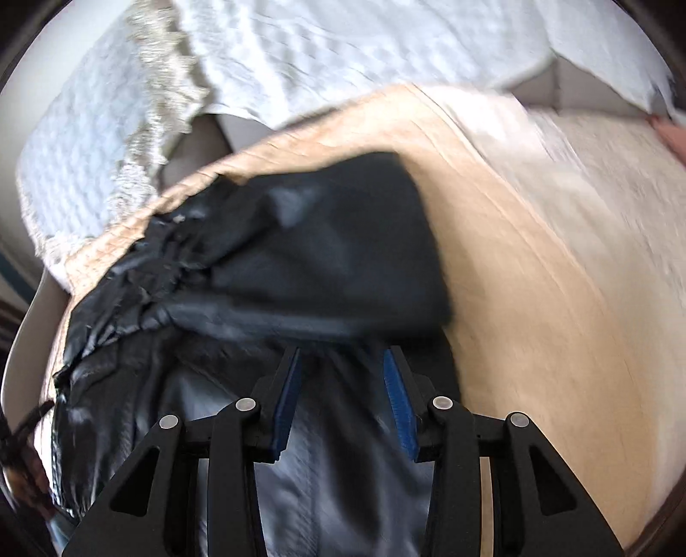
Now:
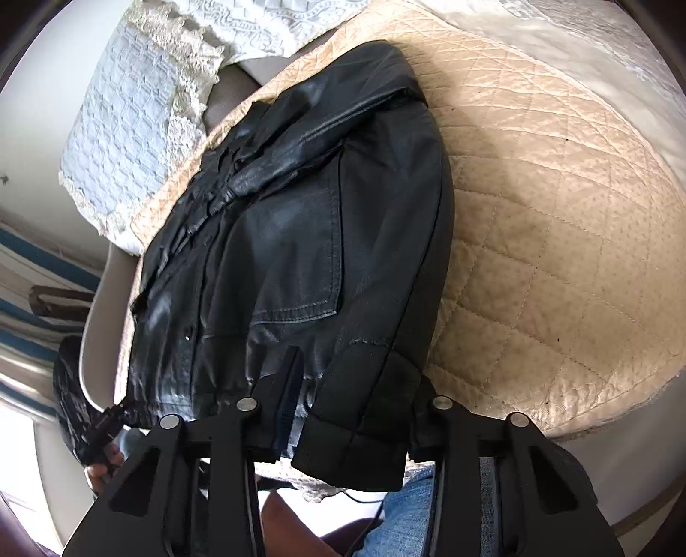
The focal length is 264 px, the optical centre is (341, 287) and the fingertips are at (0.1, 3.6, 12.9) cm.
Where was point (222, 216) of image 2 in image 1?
[155, 344]
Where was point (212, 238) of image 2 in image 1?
[143, 371]
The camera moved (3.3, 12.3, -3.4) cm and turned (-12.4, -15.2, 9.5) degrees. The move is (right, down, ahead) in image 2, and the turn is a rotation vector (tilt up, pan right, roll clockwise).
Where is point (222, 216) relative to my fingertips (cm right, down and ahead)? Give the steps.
Same point in image 1: (155, 344)
Lens distortion: too large to triangulate
Depth: about 30.5 cm
Right of the camera: about -15.3 cm
Down from the camera: about -9.2 cm
From the fingertips = (right, down, depth) - fingertips = (-15.3, -9.2, 30.5) - (0.1, 3.6, 12.9) = (-15.4, -12.8, 17.6) cm
Between the fingers? no
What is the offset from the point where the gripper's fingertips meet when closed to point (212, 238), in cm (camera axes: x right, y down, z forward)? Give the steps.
Same point in image 1: (143, 371)
Lens distortion: too large to triangulate
Depth: about 29.5 cm
Right of the camera: about -16.0 cm
Down from the camera: about -6.0 cm
From the fingertips = (right, down, depth) - fingertips = (-16.0, -6.0, 29.5) - (0.1, 3.6, 12.9) = (-16.1, -9.6, 16.6) cm
Between the fingers? no
